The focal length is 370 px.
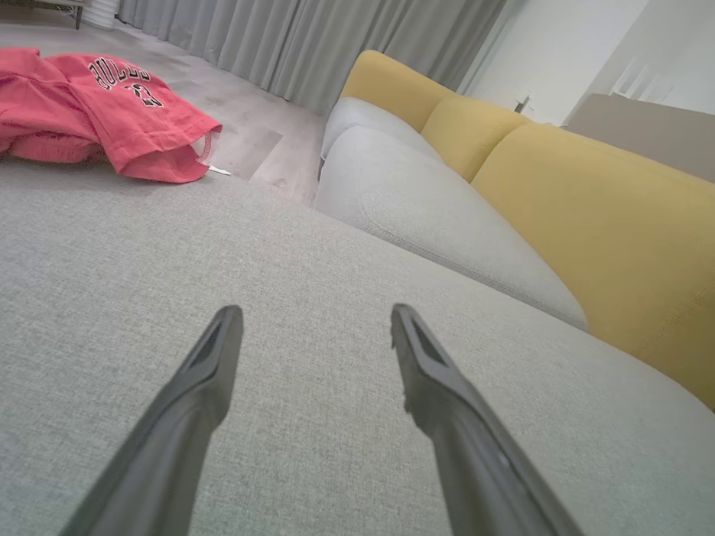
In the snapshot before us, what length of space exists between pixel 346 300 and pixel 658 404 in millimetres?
415

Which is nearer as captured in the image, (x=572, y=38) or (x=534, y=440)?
(x=534, y=440)

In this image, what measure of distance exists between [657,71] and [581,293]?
1.446m

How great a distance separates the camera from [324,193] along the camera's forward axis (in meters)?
1.115

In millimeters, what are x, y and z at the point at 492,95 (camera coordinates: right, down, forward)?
(944, -1215, 2788)

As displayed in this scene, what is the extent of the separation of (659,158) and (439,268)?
123.7 cm

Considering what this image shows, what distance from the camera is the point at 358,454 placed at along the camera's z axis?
19.9 cm

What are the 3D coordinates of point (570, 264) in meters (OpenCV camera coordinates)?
(0.530, -0.006, 0.991)

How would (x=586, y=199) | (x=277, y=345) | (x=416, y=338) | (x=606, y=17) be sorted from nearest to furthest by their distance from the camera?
(x=416, y=338) → (x=277, y=345) → (x=586, y=199) → (x=606, y=17)

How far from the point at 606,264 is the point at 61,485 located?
1026 millimetres

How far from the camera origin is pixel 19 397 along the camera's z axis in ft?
0.458

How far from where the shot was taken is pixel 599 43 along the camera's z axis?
6.097 feet

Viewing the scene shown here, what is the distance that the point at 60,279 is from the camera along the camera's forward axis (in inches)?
7.59

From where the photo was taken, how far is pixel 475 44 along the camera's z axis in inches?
136.80

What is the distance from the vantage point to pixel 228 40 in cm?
329.9

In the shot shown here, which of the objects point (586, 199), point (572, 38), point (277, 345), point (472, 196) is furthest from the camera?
point (572, 38)

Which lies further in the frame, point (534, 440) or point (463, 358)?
point (463, 358)

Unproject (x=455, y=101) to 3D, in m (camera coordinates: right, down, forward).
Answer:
(0.606, -1.041, 2.447)

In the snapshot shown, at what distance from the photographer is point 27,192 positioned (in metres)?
0.240

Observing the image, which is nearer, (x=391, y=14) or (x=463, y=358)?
(x=463, y=358)

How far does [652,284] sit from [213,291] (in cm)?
86.8

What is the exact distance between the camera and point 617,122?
1.555 meters

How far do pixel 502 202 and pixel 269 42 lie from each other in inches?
115.09
